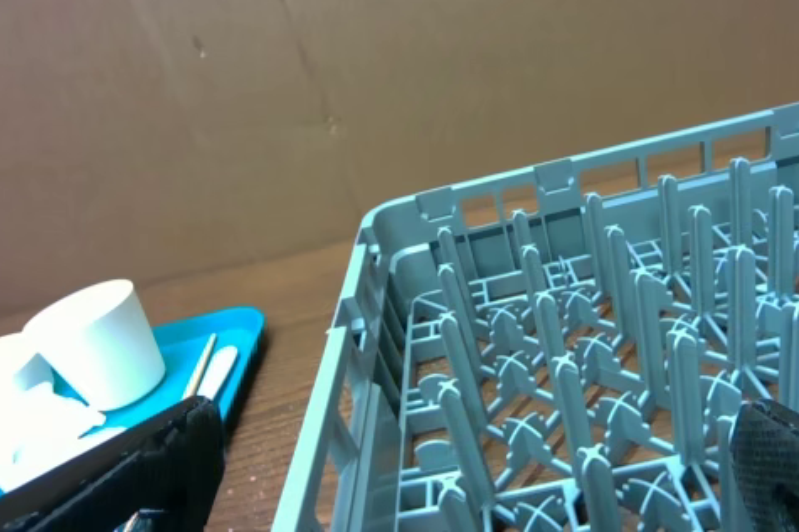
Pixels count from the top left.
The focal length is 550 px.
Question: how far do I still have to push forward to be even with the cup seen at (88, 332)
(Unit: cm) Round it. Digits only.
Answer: 25

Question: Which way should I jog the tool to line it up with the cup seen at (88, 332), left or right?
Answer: left

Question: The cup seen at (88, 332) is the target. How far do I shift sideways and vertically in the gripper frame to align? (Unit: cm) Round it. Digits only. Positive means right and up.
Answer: -28, -16

